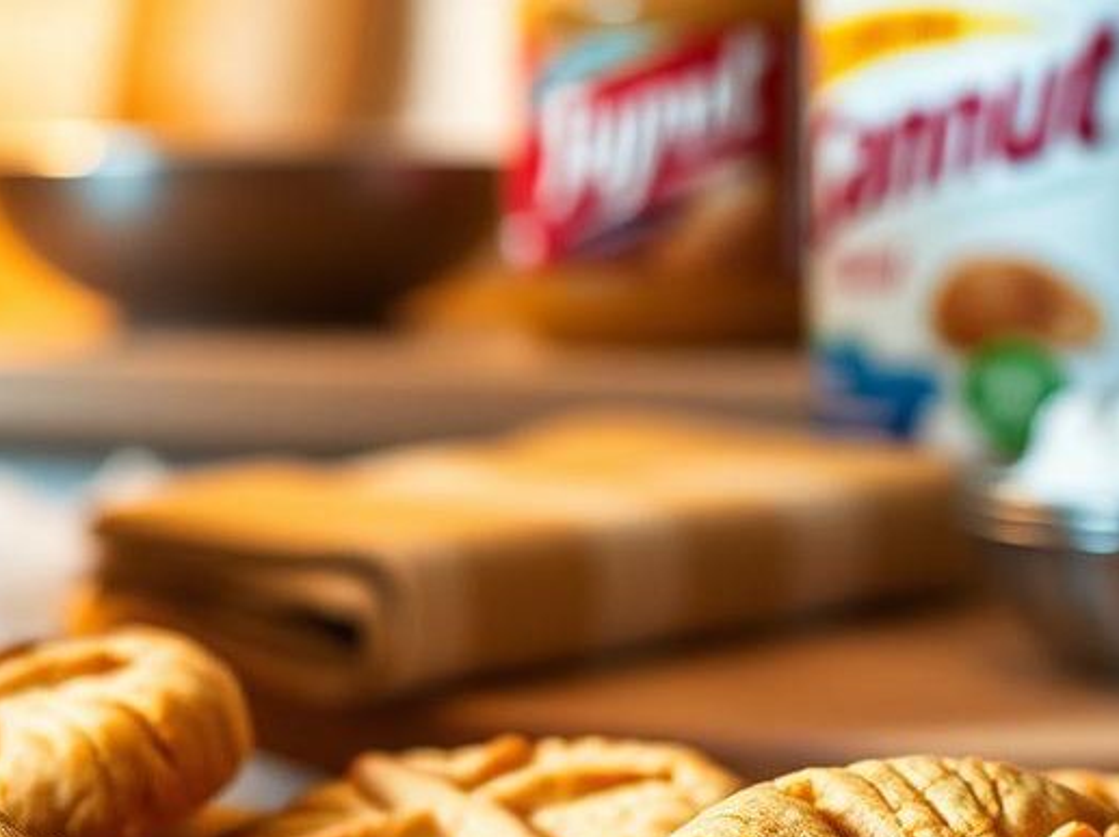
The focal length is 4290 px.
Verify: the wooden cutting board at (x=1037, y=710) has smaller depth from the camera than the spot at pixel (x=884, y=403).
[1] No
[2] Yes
[2]
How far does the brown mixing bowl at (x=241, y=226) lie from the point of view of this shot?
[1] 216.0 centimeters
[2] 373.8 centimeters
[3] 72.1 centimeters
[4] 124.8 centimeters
[4]
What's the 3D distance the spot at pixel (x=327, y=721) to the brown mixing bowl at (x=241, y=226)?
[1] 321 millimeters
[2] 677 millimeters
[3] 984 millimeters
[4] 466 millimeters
[4]
